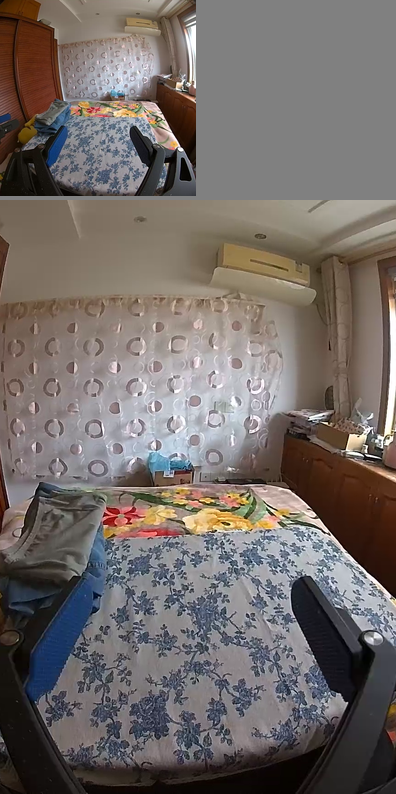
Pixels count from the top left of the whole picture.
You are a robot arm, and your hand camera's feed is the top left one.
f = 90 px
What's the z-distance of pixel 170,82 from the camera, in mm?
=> About 1541mm from the camera.
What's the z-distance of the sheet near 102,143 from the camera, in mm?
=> About 421mm from the camera.
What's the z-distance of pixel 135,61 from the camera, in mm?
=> About 1969mm from the camera.
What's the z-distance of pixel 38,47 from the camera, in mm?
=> About 930mm from the camera.
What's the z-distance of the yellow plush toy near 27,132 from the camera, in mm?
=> About 555mm from the camera.
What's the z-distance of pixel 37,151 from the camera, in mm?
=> About 68mm from the camera.
